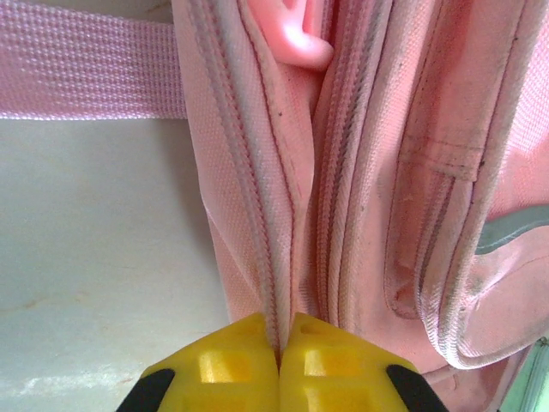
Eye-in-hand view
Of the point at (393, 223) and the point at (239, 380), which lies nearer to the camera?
the point at (239, 380)

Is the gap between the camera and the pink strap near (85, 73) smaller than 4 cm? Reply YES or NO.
NO

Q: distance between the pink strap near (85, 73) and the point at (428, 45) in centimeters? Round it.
approximately 9 cm

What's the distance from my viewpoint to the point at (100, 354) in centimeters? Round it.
approximately 10 cm

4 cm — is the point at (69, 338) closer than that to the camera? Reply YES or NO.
NO

